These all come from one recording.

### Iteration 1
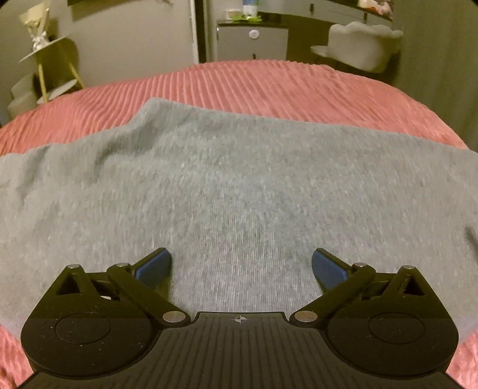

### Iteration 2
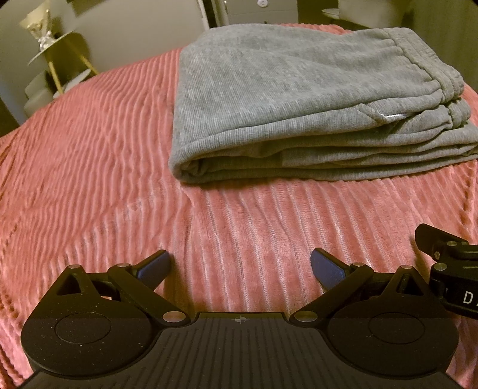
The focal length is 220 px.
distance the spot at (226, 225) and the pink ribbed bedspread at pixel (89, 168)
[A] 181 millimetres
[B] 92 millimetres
A
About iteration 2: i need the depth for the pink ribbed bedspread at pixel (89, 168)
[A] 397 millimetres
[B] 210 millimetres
B
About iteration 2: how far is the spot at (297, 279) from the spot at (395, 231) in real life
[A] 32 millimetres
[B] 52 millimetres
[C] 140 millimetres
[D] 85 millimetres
D
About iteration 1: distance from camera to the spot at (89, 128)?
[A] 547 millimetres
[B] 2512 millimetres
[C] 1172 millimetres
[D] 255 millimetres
D
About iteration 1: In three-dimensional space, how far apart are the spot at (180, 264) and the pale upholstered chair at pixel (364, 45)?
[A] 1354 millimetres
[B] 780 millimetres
A
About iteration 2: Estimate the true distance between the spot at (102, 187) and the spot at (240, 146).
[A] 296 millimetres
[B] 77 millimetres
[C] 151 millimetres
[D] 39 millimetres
C
